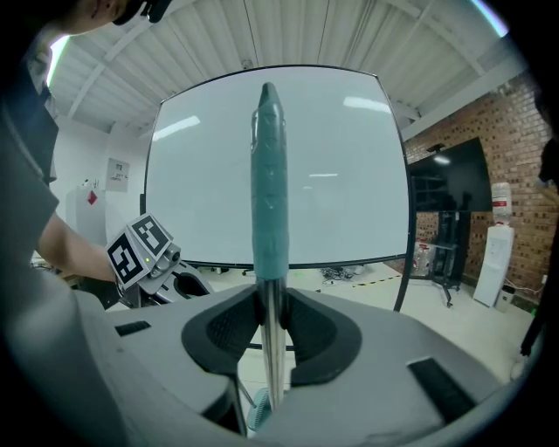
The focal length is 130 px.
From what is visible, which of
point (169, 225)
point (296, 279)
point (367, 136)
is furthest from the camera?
point (296, 279)

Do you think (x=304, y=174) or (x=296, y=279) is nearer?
(x=304, y=174)

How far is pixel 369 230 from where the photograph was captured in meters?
0.380

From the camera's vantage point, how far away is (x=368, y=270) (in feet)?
5.585

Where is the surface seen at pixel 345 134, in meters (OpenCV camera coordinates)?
(0.219, -0.285, 0.360)

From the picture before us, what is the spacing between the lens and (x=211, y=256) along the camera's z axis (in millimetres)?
412

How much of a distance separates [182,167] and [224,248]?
0.328m

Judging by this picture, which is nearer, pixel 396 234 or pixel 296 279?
pixel 396 234

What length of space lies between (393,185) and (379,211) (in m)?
0.112

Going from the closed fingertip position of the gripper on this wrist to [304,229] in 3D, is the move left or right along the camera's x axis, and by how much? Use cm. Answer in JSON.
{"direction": "right", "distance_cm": 8.5}

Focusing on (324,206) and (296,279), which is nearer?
(324,206)

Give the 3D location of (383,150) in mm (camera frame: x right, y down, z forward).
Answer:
(362, -247, 354)

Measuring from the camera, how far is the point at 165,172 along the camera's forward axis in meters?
0.399

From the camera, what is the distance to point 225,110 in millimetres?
370

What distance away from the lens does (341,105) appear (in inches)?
13.72

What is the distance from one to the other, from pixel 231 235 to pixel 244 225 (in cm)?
5.2

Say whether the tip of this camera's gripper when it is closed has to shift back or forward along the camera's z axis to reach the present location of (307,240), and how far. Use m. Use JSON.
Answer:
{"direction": "forward", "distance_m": 0.289}

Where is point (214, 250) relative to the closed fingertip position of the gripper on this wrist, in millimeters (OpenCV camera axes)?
(-205, 40, 304)

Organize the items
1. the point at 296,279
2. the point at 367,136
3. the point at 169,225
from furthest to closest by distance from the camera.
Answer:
the point at 296,279
the point at 169,225
the point at 367,136

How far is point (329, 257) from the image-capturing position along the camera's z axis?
1.293ft

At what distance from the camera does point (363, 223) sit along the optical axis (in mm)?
381

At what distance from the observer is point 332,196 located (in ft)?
1.251

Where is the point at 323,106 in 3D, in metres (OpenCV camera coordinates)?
(0.155, -0.393, 0.355)

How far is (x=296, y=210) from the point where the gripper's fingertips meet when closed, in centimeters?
30.3

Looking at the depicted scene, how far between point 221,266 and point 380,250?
0.541 m

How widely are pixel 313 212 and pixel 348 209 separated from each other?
0.115m

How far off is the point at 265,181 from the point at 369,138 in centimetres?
50.2
